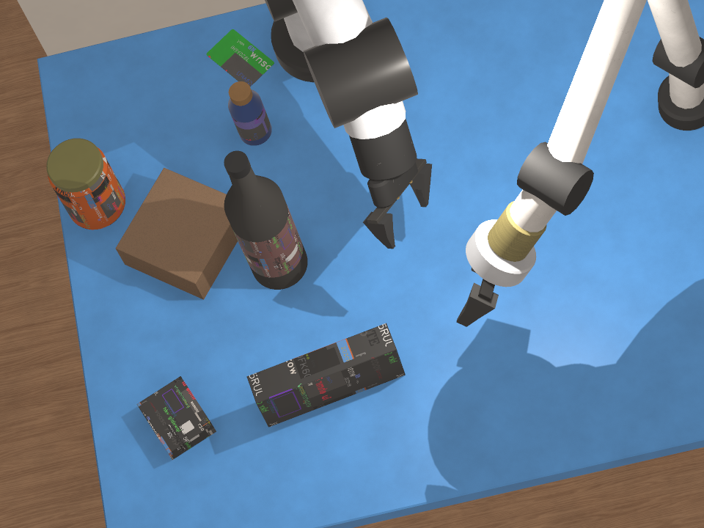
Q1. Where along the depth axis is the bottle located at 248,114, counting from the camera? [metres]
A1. 3.00 m.

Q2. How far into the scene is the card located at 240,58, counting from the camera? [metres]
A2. 3.13 m.

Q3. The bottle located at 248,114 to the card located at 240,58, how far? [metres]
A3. 0.16 m.

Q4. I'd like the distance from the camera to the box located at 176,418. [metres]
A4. 2.89 m.

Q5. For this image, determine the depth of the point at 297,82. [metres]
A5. 3.10 m.

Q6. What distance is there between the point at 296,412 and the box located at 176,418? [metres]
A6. 0.16 m.

